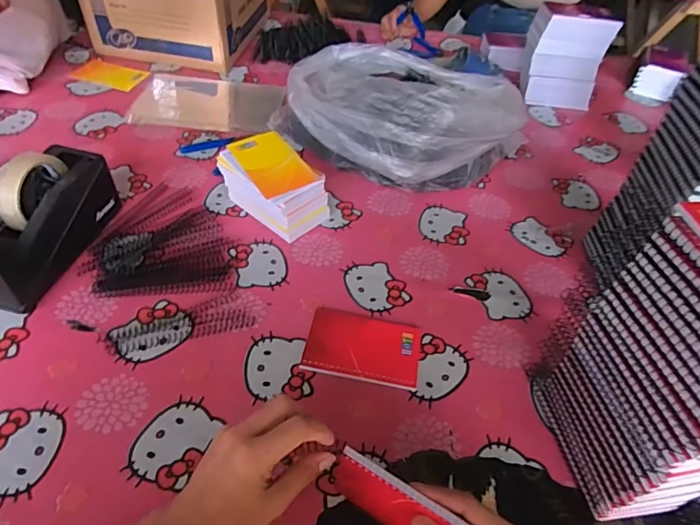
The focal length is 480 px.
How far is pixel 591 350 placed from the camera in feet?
1.41

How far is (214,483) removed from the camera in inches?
13.83

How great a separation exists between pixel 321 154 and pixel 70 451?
56.2 centimetres

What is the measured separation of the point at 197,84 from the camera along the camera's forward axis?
3.299 ft

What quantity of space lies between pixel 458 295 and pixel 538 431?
192 mm

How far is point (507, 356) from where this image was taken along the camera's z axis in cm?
57.3

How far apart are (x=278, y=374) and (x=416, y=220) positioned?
13.00 inches

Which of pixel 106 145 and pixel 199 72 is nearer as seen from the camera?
pixel 106 145

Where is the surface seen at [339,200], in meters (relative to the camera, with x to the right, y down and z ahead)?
(-0.017, -0.097, 0.749)

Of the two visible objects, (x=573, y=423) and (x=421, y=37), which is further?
(x=421, y=37)

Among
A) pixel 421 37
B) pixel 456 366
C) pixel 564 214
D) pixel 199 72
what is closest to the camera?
pixel 456 366

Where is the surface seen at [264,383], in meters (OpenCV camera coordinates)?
(-0.093, 0.132, 0.521)

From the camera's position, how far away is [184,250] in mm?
647

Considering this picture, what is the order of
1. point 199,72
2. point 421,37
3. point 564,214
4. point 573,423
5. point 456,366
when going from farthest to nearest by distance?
point 421,37, point 199,72, point 564,214, point 456,366, point 573,423

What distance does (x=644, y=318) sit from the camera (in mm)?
368

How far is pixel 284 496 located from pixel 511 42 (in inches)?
44.36

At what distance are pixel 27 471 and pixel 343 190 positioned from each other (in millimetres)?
533

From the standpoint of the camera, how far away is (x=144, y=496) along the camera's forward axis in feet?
1.43

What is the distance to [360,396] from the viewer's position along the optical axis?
521mm

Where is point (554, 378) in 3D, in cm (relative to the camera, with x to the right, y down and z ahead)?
(21.4, 12.2, 50.1)

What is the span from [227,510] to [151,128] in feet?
2.32

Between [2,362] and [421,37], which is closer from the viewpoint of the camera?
[2,362]

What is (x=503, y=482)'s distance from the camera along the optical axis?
47.1 cm
